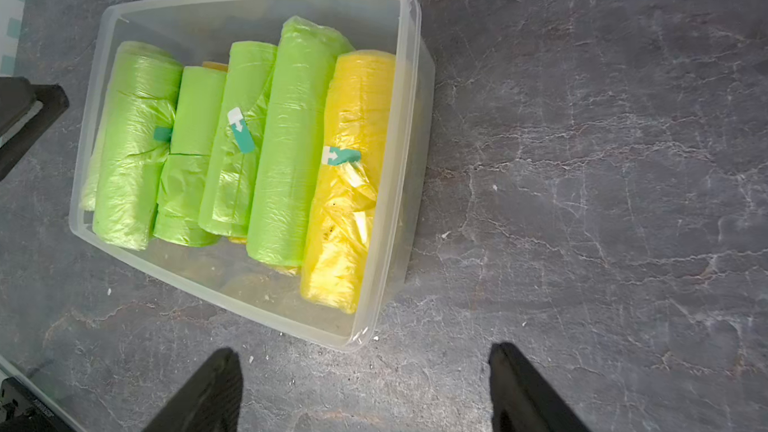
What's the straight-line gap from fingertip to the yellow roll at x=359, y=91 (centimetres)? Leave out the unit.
14.9
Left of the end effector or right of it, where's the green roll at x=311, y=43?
left
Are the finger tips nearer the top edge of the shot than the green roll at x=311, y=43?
no
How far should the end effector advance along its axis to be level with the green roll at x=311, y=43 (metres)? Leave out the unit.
0.179
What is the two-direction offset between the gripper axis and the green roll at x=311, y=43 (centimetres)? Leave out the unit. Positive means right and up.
(-3.3, 4.5)
